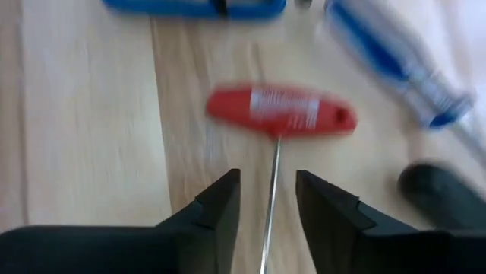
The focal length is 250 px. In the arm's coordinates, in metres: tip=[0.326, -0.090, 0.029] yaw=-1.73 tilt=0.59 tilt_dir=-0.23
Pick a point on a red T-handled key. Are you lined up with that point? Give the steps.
Red T-handled key: at (281, 112)
Where the gripper would land: (263, 185)
Error right in the image ≈ 0.007 m
Error up in the image ≈ 0.033 m
Image right, in the arm's axes = (cos(yaw), sin(yaw)) = (cos(-1.73), sin(-1.73)) = (-0.159, -0.987)
Image up, in the arm's axes = (-sin(yaw), cos(yaw)) = (0.987, -0.159)
Move = error right × image right + error up × image up = 0.007 × (-0.159, -0.987) + 0.033 × (0.987, -0.159) = (0.031, -0.012) m
Target = tip + move = (0.326, -0.090) + (0.031, -0.012) = (0.357, -0.102) m
Distance to move = √(0.031² + (-0.012)²) = 0.033 m
Lined up (within 0.02 m)? 0.033 ≥ 0.02, so no
